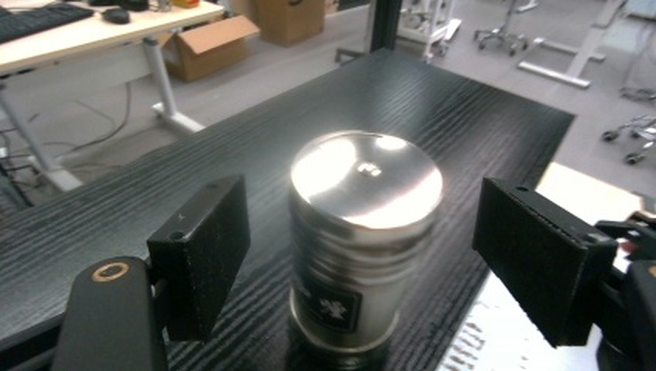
1. What is the distance between the camera and the spot at (452,28), in centimetres? A rough figure will do.
289
2. What is the distance between the camera and the spot at (449,150), in centimetres? A rough figure will do.
23
3. What is the distance between the camera and the spot at (130,169), in centimetres? A rough figure will do.
20
